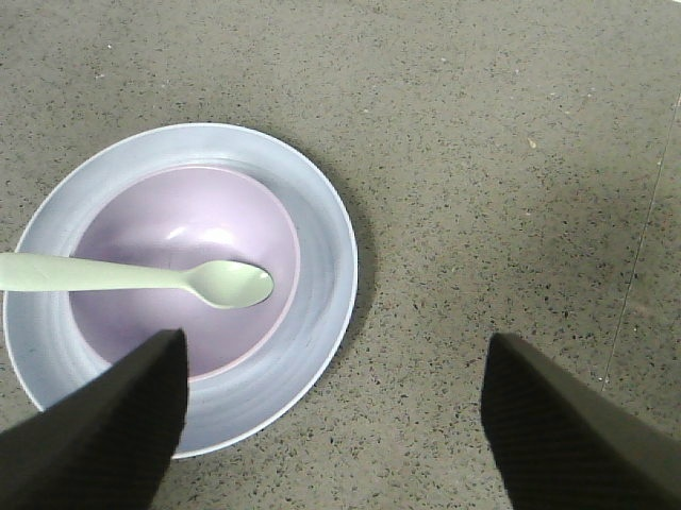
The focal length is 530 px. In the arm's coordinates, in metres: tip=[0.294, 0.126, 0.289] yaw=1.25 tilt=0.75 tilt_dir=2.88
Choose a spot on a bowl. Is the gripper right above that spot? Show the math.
Bowl: at (239, 392)
Spot straight below the gripper: (354, 414)
Offset right in the picture ≈ -0.069 m
Offset up in the picture ≈ 0.012 m
Picture right, in the arm's axes = (cos(yaw), sin(yaw)) = (cos(1.25), sin(1.25)) = (0.315, 0.949)
Picture up, in the arm's axes = (-sin(yaw), cos(yaw)) = (-0.949, 0.315)
Move = offset right · picture right + offset up · picture up = -0.069 · (0.315, 0.949) + 0.012 · (-0.949, 0.315) = (-0.033, -0.062) m
Goal = tip + move = (0.294, 0.126) + (-0.033, -0.062) = (0.261, 0.064) m
Length of the move = √((-0.033)² + (-0.062)²) = 0.070 m
Lined up (within 0.02 m)? 0.070 ≥ 0.02, so no
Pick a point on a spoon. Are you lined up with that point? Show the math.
Spoon: at (226, 284)
Spot straight below the gripper: (354, 414)
Offset right in the picture ≈ -0.081 m
Offset up in the picture ≈ 0.076 m
Picture right, in the arm's axes = (cos(yaw), sin(yaw)) = (cos(1.25), sin(1.25)) = (0.315, 0.949)
Picture up, in the arm's axes = (-sin(yaw), cos(yaw)) = (-0.949, 0.315)
Move = offset right · picture right + offset up · picture up = -0.081 · (0.315, 0.949) + 0.076 · (-0.949, 0.315) = (-0.098, -0.053) m
Goal = tip + move = (0.294, 0.126) + (-0.098, -0.053) = (0.196, 0.073) m
Length of the move = √((-0.098)² + (-0.053)²) = 0.111 m
Lined up (within 0.02 m)? 0.111 ≥ 0.02, so no
